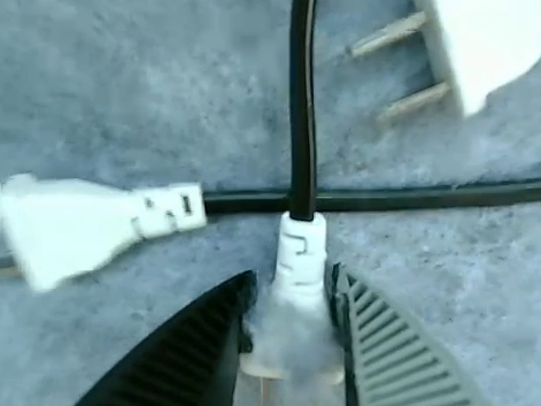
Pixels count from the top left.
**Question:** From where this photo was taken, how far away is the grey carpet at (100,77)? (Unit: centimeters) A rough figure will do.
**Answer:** It's 10 centimeters away.

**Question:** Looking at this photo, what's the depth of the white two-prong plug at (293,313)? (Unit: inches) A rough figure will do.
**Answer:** About 5 inches from the camera.

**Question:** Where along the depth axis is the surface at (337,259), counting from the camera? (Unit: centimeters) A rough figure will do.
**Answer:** Its depth is about 12 centimeters.

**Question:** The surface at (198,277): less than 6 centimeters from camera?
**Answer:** no

